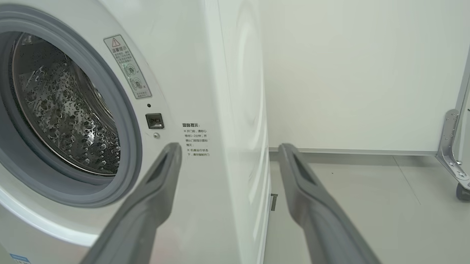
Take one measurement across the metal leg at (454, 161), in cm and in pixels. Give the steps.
Physical size ~ 26.7 cm
Edge pixels: (444, 121), (464, 200)
Size in the image = sqrt((464 - 444)**2 + (200 - 121)**2) = 81 px
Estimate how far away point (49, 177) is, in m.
0.496
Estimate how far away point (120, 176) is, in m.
0.393
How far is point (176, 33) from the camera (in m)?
0.260
